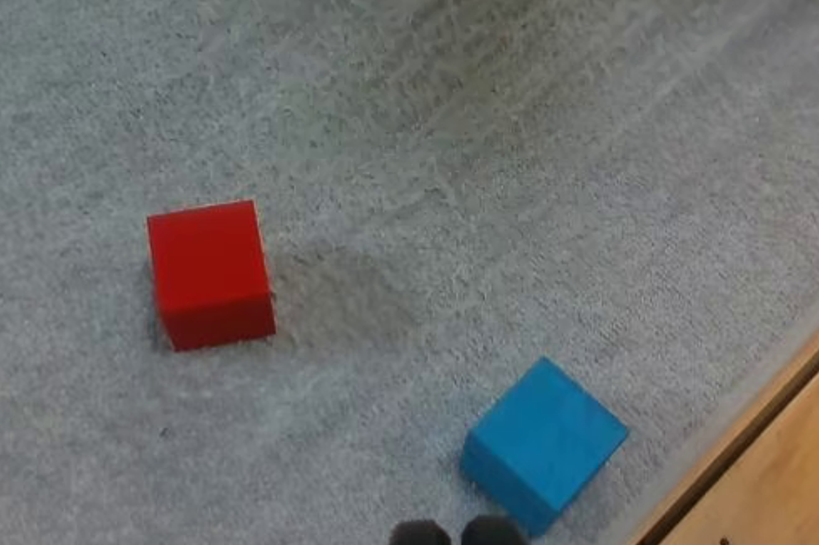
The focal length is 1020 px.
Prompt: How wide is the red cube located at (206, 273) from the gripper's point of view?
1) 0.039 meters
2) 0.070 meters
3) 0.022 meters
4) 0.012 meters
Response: 1) 0.039 meters

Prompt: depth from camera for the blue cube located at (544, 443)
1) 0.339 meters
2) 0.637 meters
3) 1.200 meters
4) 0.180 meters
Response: 1) 0.339 meters

